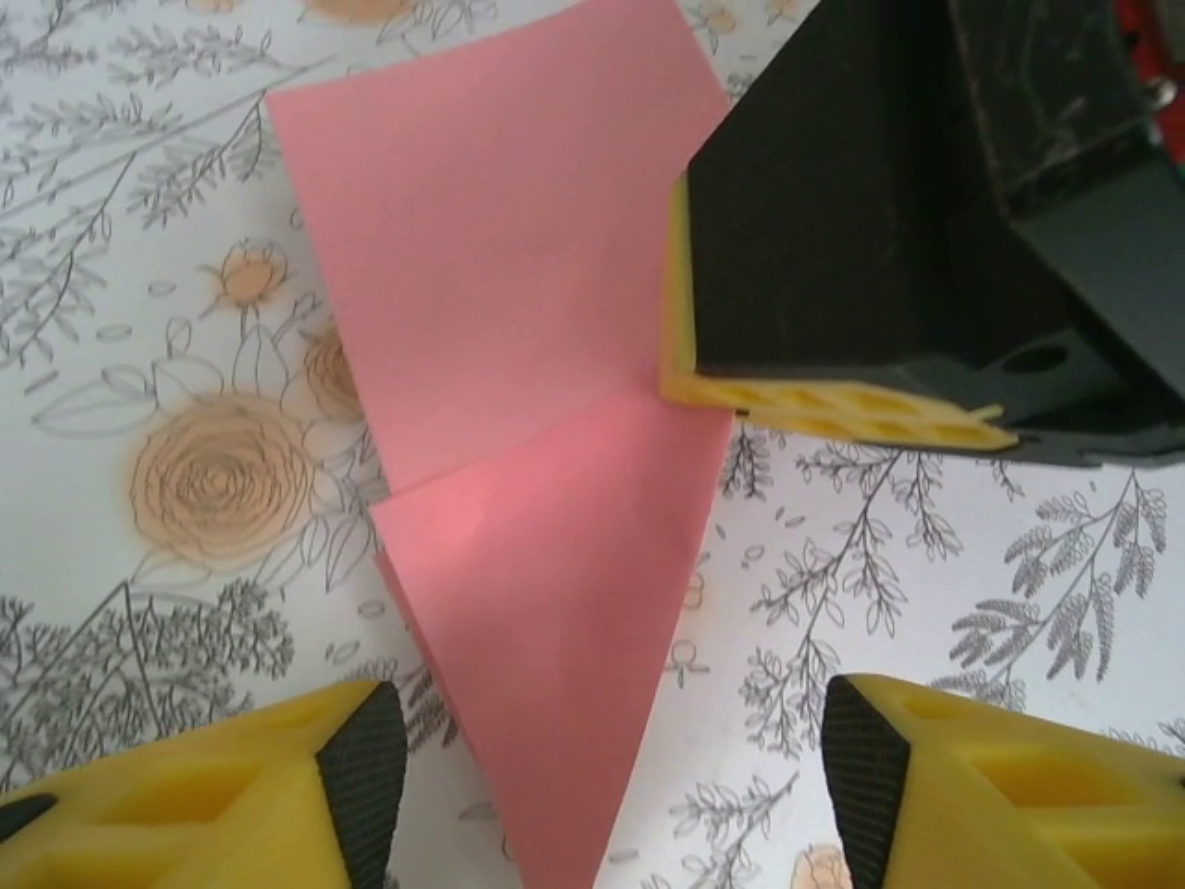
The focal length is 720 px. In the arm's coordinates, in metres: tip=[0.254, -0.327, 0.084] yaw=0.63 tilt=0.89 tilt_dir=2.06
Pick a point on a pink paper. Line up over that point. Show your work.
Pink paper: pixel (541, 560)
Going straight down, the gripper lands at: (560, 733)
Error right in the picture ≈ -0.005 m
Error up in the picture ≈ 0.037 m
Picture right, in the arm's axes = (cos(yaw), sin(yaw)) = (cos(0.63), sin(0.63)) = (0.808, 0.589)
Picture up, in the arm's axes = (-sin(yaw), cos(yaw)) = (-0.589, 0.808)
Move = error right × picture right + error up × picture up = -0.005 × (0.808, 0.589) + 0.037 × (-0.589, 0.808) = (-0.026, 0.027) m
Goal = tip + move = (0.254, -0.327) + (-0.026, 0.027) = (0.228, -0.300) m
Distance to move = √((-0.026)² + 0.027²) = 0.037 m
Lined up to begin with (within 0.02 m)? 0.037 ≥ 0.02, so no
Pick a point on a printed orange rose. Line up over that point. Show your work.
Printed orange rose: pixel (224, 473)
Going straight down, the gripper lands at: (560, 733)
Error right in the picture ≈ -0.079 m
Error up in the picture ≈ 0.056 m
Picture right, in the arm's axes = (cos(yaw), sin(yaw)) = (cos(0.63), sin(0.63)) = (0.808, 0.589)
Picture up, in the arm's axes = (-sin(yaw), cos(yaw)) = (-0.589, 0.808)
Move = error right × picture right + error up × picture up = -0.079 × (0.808, 0.589) + 0.056 × (-0.589, 0.808) = (-0.097, -0.001) m
Goal = tip + move = (0.254, -0.327) + (-0.097, -0.001) = (0.157, -0.328) m
Distance to move = √((-0.097)² + (-0.001)²) = 0.097 m
Lined up to begin with (within 0.02 m)? 0.097 ≥ 0.02, so no
